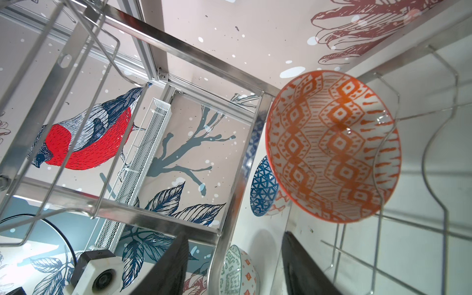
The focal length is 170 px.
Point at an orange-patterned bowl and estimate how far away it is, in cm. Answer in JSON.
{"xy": [332, 145], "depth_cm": 17.7}
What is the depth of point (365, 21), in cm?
25.6
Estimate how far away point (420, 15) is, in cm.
22.4
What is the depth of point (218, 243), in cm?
16.0
